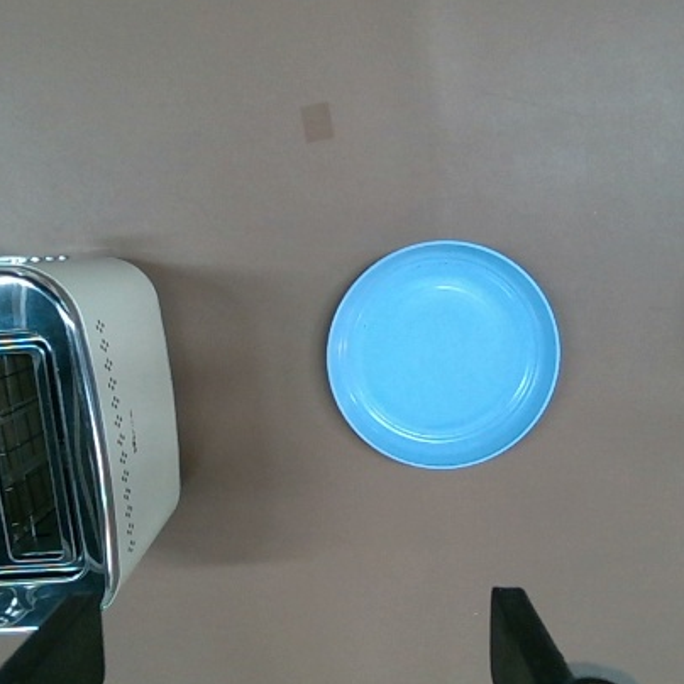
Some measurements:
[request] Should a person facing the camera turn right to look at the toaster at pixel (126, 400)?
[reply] Yes.
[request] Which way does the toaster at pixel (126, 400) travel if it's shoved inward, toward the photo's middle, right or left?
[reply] Right.
